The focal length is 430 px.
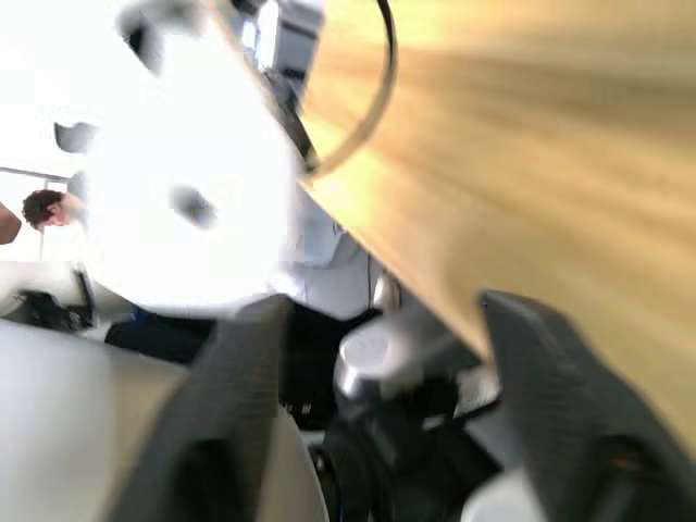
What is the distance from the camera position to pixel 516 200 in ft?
1.08

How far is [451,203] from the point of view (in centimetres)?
38.5

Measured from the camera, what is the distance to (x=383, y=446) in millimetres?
422

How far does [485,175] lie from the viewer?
0.36 m

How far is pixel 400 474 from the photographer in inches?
15.80

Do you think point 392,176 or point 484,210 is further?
point 392,176

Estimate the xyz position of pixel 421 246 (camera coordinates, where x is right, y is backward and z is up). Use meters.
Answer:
(0.072, -0.415, 0.017)

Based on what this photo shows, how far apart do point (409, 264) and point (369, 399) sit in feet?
0.55

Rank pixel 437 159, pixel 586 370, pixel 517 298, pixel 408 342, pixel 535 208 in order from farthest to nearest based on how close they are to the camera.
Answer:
pixel 408 342, pixel 437 159, pixel 535 208, pixel 517 298, pixel 586 370

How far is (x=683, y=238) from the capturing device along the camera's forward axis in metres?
0.24

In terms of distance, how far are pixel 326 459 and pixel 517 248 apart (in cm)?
25.8

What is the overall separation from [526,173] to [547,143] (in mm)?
26

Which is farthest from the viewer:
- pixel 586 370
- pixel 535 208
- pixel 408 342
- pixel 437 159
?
pixel 408 342

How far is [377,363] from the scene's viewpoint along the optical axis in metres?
0.51

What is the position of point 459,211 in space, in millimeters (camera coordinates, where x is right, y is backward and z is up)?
(99, -377, 47)

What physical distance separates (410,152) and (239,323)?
0.39 meters

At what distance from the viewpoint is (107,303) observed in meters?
0.37

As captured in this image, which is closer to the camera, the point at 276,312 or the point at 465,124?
the point at 276,312

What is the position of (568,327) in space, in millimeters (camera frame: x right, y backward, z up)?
(39, -75, -11)

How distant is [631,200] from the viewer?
26.0 cm

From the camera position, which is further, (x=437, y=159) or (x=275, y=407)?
(x=437, y=159)

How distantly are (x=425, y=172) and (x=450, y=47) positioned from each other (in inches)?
4.87
